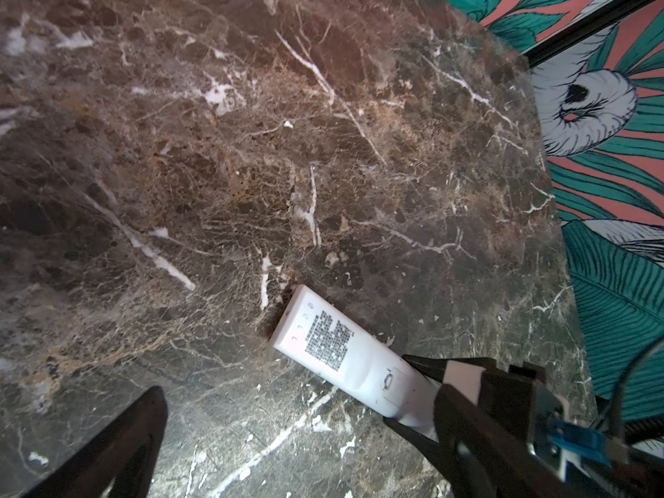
the point at (x=128, y=125) → the point at (x=365, y=256) length (centimeters) = 22.3
the point at (x=128, y=125) camera depth (centimeters) = 16.9
depth reading for the point at (x=365, y=256) (centimeters) = 29.0
range to the point at (x=358, y=58) (centimeters) = 32.0
farther from lens, the point at (x=204, y=331) or the point at (x=629, y=149) = point at (x=629, y=149)
the point at (x=103, y=63) observed depth (centimeters) = 16.3
